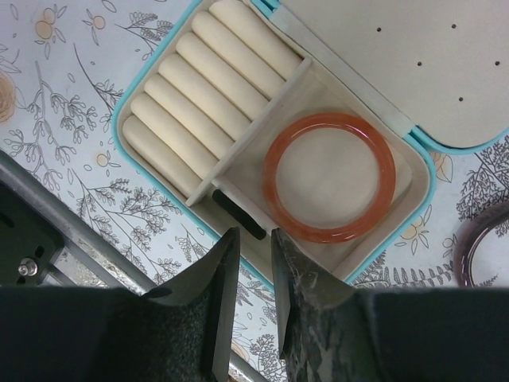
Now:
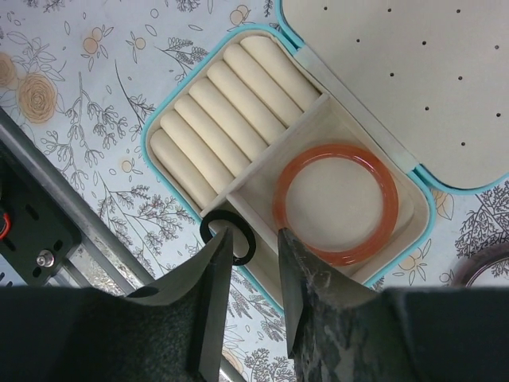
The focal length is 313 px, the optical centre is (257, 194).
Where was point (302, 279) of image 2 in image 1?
on the gripper
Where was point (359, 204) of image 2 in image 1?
[353, 176]
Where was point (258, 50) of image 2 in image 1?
[229, 16]
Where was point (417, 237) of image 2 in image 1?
[418, 204]
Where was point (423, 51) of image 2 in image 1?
out of view
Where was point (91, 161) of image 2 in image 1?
[62, 158]
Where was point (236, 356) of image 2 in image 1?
[241, 344]
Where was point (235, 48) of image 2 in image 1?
[204, 16]
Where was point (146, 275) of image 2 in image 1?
[138, 273]
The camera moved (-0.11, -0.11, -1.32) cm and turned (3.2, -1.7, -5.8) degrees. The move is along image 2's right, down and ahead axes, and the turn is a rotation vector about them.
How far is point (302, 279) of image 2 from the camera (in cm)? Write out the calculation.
Same point in image 1: it moves with the camera, so can't triangulate
Depth by eye: about 8.4 cm
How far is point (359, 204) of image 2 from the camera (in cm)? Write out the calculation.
Same point in image 1: (353, 176)
Lens distortion: small
Corrected for the turn = (353, 176) rotated by (-3.2, 1.7, 5.8) degrees = (364, 204)
Disparity in x = 364 - 359 = 5 px, too small to triangulate
Depth by eye: about 19.1 cm
